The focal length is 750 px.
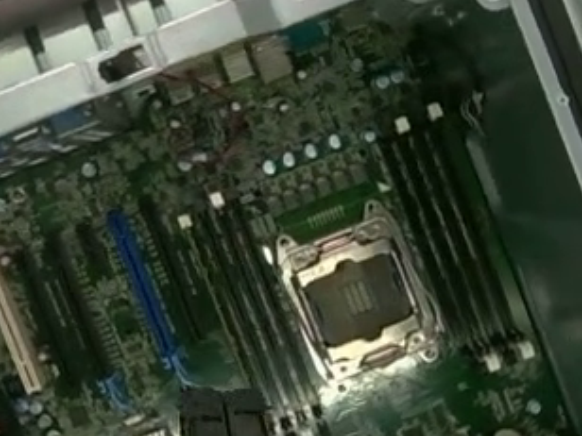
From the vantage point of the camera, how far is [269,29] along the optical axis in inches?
11.76

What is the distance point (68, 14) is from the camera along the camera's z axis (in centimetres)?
44.8

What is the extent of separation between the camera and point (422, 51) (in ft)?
1.482

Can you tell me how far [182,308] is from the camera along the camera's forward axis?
437 millimetres

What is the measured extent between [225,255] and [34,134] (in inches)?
6.11

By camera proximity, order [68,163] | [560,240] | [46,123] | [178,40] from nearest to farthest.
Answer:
[178,40], [46,123], [560,240], [68,163]

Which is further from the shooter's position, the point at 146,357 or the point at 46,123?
the point at 146,357

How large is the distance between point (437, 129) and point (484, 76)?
67 mm

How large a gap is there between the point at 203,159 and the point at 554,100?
20.4cm

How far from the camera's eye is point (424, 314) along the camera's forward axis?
461 mm

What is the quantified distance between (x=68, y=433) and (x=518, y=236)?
290 millimetres

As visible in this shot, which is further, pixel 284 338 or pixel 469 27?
pixel 284 338

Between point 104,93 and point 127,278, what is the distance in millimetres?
180

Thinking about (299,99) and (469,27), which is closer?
(469,27)

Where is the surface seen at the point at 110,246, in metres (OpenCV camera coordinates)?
(-0.109, 0.017, 0.440)

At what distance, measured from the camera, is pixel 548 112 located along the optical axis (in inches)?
12.19

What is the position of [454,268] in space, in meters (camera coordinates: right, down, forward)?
(0.095, 0.030, 0.461)

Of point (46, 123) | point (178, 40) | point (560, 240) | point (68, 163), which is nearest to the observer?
point (178, 40)

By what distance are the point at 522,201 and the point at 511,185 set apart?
0.012m

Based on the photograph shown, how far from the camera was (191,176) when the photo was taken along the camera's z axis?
44.2cm

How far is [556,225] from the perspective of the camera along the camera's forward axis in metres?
0.371

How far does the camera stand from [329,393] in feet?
1.509

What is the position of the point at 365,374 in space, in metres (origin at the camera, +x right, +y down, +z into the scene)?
(0.043, 0.094, 0.461)
